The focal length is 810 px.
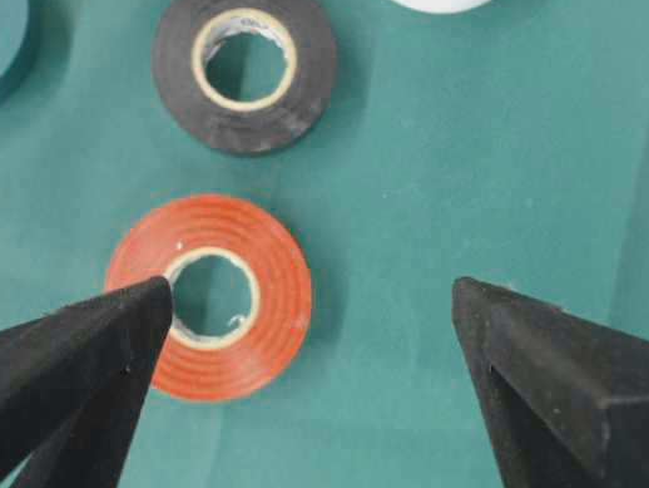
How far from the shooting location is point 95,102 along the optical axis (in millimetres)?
299

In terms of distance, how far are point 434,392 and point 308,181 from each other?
92mm

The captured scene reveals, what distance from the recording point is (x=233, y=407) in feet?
0.992

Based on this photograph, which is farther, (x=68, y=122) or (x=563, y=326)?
(x=68, y=122)

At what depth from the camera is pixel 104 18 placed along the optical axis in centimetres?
29.8

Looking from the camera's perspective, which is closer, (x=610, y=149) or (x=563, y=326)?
(x=563, y=326)

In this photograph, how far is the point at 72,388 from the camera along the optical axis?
0.107 meters

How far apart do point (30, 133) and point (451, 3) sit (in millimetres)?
160

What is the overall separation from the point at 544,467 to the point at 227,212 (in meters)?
0.184

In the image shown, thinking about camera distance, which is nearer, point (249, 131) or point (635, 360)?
point (635, 360)

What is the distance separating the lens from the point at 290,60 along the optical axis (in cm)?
28.5

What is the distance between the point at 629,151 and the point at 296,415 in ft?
0.524

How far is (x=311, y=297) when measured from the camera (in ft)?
0.945

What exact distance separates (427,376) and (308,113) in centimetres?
10.7

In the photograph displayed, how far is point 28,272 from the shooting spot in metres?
0.299

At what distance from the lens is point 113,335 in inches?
4.77

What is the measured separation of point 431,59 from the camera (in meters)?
0.303

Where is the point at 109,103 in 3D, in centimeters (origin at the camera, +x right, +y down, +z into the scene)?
(-7.9, -5.1, 29.9)

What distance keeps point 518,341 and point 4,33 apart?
0.235m

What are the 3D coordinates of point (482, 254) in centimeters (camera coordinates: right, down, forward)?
(5.9, 0.4, 30.5)

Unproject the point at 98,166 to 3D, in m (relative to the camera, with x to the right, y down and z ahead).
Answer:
(-0.083, -0.028, 0.299)
